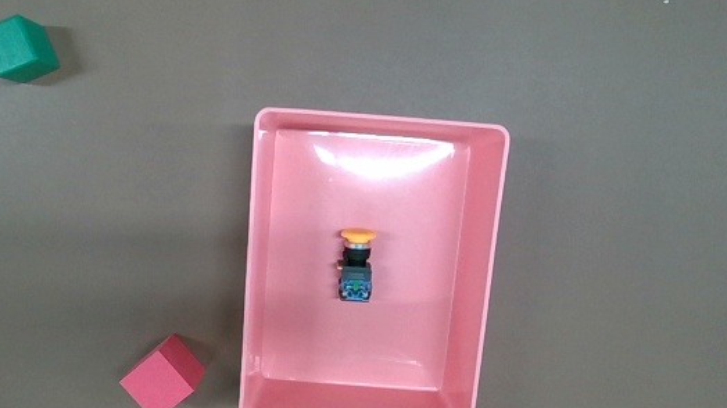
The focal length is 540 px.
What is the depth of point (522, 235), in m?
0.609
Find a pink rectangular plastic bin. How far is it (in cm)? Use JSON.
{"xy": [386, 367], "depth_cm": 64.0}
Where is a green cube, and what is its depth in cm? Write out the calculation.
Position in the image: (15, 43)
Edges: (6, 20), (32, 80)
Apparent size = √((32 - 6)² + (80 - 20)²) = 65 px
Actual size ≈ 6.4 cm
Distance = focal length × actual size / apparent size = 540 × 6.4 / 65 = 53.2 cm
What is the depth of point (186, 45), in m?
0.589
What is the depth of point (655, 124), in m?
0.585
